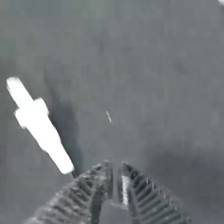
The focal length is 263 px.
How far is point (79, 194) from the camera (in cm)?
10.4
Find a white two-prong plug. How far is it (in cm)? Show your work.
Pixel: (36, 119)
Edges: (13, 76), (61, 172)
Span in pixels = √((61 − 13)² + (172 − 76)²) = 107 px
Actual span ≈ 6.2 cm
Distance from the camera = focal length × actual span / span in pixels = 263 × 6.2 / 107 = 15.2 cm
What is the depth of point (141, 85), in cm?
15.3
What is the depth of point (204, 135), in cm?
15.6
